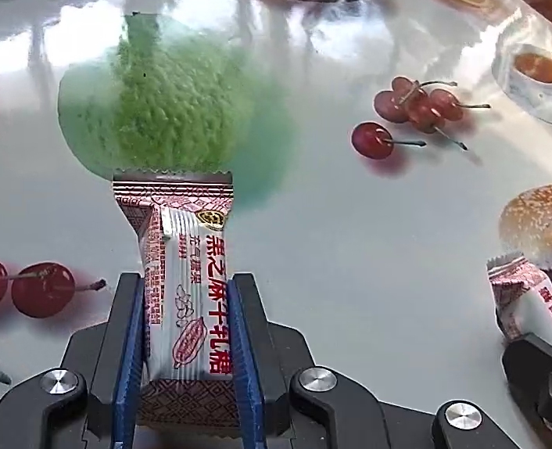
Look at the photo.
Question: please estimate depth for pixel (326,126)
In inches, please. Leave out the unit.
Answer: 7.3

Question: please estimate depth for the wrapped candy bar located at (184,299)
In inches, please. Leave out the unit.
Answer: 4.4

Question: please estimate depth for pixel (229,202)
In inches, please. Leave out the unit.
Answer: 5.2

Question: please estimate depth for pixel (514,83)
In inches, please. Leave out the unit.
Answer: 9.3

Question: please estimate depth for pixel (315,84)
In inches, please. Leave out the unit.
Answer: 7.7

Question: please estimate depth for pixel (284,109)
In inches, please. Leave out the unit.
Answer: 7.3

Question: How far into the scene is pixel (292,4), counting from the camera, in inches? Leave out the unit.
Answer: 8.7

